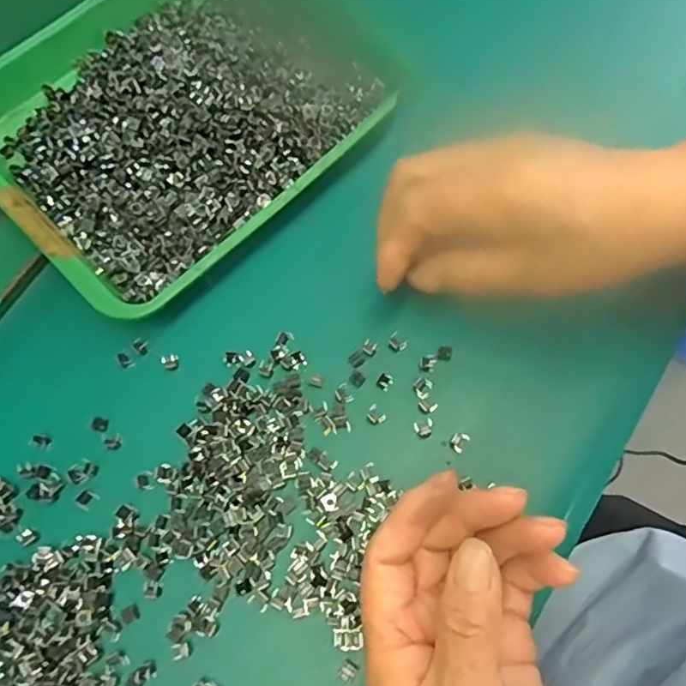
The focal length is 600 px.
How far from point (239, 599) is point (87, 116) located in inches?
10.39

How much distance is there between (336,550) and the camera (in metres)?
0.261

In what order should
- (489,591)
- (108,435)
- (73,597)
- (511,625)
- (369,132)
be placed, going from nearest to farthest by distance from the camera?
1. (489,591)
2. (511,625)
3. (73,597)
4. (108,435)
5. (369,132)

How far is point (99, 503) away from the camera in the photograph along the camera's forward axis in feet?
0.924

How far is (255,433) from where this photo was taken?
28.5cm

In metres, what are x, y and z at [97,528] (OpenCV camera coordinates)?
(-0.112, 0.086, 0.275)

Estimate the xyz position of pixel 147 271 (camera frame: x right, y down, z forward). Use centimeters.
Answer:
(-9.9, -3.6, 31.4)

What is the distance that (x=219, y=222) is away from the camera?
1.049 feet

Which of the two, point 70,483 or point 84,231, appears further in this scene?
point 84,231

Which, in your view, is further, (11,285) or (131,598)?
(11,285)

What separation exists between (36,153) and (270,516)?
0.231 meters

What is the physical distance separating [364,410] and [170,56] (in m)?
0.225

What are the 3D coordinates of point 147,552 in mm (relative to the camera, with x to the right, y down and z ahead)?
(-88, 95, 269)

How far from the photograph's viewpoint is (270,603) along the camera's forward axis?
10.07 inches

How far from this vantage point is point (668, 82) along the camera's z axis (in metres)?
0.359

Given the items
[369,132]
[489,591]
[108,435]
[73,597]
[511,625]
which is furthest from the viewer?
[369,132]

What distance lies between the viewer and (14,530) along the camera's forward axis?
11.00 inches

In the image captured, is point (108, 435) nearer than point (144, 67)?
Yes

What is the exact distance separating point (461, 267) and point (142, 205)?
0.172 m

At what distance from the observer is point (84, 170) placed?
0.329m

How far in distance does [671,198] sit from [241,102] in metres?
0.215

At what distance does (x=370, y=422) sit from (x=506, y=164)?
0.422 ft

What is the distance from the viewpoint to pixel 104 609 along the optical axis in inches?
10.31
